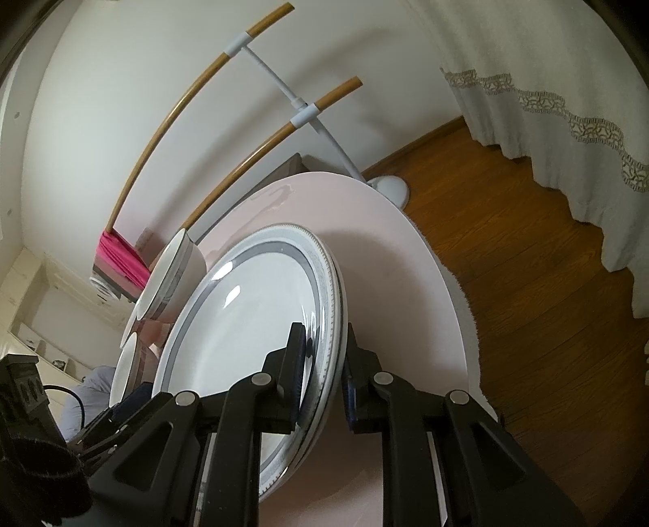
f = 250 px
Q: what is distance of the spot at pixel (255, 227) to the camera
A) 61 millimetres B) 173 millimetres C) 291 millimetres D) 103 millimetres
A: C
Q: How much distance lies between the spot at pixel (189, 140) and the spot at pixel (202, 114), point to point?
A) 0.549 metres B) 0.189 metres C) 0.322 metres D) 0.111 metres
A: B
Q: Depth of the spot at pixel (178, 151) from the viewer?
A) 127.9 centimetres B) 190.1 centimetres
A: A
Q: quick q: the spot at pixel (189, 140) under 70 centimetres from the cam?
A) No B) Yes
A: A
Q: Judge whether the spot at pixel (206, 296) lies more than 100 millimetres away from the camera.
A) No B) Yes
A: B
